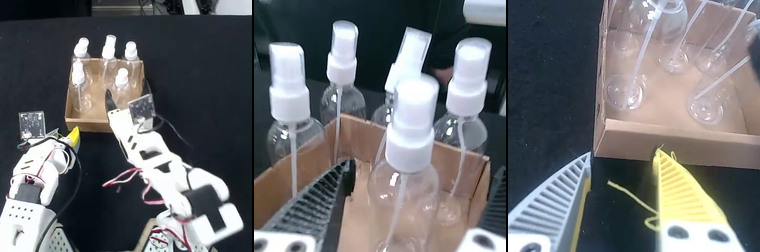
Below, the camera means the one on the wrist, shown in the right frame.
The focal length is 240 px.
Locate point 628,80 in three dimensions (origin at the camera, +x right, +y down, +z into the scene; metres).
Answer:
(-0.005, -0.041, 0.218)

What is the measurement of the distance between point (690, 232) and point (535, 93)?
0.17 metres

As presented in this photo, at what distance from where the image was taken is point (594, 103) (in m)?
0.20

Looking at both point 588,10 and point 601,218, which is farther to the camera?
point 588,10

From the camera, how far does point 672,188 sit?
0.10m

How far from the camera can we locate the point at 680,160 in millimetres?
175

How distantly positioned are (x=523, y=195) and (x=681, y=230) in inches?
4.62

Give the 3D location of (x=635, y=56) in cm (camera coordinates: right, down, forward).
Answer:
(0.2, -6.9, 23.7)

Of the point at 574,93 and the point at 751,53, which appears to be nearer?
the point at 751,53

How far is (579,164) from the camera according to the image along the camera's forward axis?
0.12 meters

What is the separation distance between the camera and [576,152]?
179 millimetres

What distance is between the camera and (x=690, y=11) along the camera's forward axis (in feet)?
0.75

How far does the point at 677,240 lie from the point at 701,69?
0.684 ft

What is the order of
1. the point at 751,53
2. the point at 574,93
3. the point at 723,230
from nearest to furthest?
1. the point at 723,230
2. the point at 751,53
3. the point at 574,93

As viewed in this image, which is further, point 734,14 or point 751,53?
point 734,14

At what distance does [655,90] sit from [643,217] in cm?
11.3

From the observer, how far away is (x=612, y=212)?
16.5cm

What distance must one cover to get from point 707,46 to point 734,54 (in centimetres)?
3.0

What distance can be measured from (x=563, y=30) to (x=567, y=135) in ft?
0.39

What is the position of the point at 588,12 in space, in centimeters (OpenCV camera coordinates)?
(-5.0, -12.5, 26.1)

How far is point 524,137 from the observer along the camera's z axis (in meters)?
0.17

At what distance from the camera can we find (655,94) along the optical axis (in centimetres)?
22.3

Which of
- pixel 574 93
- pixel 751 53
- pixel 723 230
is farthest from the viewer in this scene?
pixel 574 93
